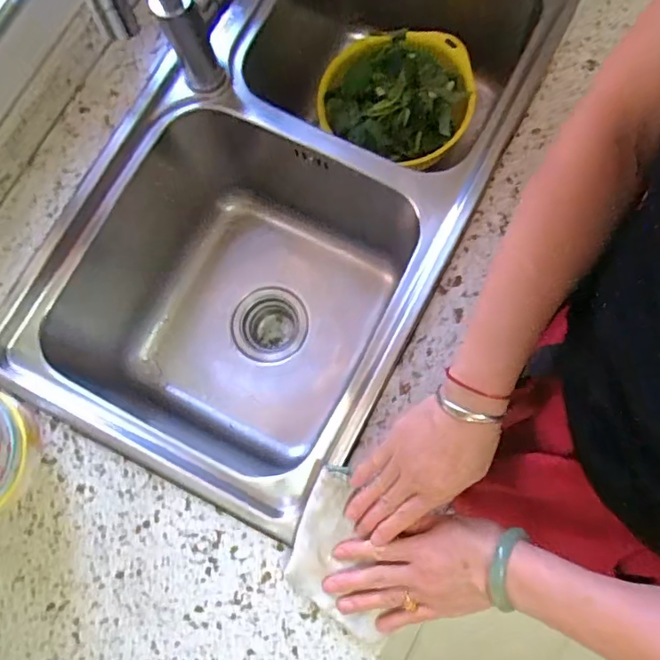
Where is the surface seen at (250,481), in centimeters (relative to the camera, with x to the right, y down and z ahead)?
(-7.9, 15.6, 55.0)

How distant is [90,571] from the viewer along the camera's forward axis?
0.53m

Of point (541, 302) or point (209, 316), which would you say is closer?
point (541, 302)

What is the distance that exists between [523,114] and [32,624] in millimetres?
735

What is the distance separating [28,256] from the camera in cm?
62.0

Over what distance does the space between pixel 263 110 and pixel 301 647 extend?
0.58 m

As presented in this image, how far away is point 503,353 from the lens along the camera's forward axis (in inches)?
15.61

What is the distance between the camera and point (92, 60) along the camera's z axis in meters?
0.65

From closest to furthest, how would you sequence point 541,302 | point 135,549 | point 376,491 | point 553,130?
point 541,302 → point 376,491 → point 135,549 → point 553,130

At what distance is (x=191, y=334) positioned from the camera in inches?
31.05

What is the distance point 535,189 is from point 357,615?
393 millimetres

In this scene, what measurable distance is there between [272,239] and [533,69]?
39.5cm

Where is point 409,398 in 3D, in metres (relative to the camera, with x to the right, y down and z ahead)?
(0.083, 0.071, 0.544)

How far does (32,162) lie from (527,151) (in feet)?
1.80

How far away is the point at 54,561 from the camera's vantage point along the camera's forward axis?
537 mm

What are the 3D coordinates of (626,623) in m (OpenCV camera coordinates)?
(0.202, 0.199, 0.345)

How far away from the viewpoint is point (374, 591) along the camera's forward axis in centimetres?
47.8

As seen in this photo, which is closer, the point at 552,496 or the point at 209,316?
the point at 552,496

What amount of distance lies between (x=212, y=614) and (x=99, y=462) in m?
0.19

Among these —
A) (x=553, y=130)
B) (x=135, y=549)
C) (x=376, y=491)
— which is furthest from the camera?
(x=553, y=130)

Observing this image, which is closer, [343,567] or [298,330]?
[343,567]

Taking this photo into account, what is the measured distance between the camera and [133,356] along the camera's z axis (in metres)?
0.78

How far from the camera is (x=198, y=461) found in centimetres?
55.7
